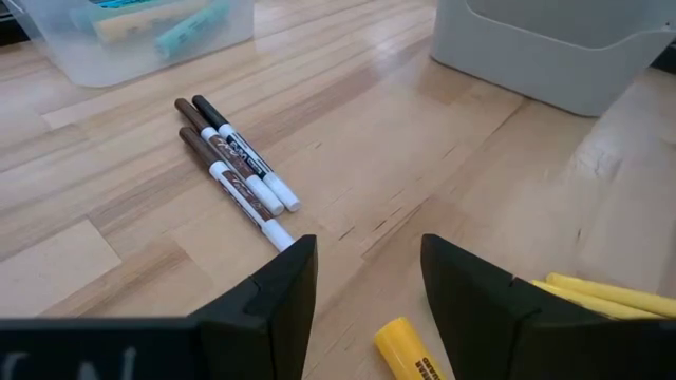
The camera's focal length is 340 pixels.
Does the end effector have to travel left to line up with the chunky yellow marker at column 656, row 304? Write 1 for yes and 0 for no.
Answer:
0
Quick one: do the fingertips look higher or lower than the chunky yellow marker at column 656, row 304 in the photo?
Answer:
The fingertips are higher in the photo.
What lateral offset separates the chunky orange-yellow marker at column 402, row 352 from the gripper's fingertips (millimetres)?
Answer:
Roughly 17 mm to the right.
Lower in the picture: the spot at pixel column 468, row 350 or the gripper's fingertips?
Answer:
The spot at pixel column 468, row 350 is lower in the picture.
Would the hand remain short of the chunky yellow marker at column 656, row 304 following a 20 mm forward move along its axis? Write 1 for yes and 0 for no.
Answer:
1
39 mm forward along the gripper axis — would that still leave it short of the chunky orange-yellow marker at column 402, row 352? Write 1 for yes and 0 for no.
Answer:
0
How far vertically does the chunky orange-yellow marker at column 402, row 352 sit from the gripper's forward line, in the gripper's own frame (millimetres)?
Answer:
Roughly 59 mm down.
